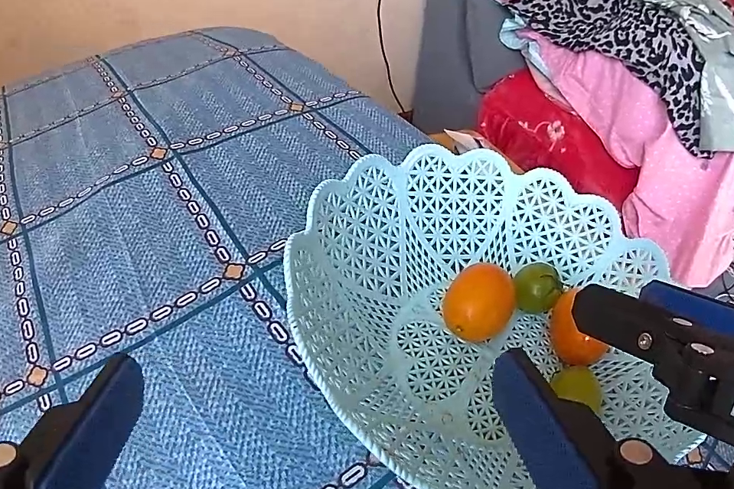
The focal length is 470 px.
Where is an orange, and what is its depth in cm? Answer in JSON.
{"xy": [477, 305], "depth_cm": 21.3}
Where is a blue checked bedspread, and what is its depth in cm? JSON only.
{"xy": [115, 201], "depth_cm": 30.5}
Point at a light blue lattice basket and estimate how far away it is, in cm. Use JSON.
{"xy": [388, 236], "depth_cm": 25.8}
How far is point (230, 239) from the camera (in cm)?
28.3
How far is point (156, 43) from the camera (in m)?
0.52
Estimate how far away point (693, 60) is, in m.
0.80
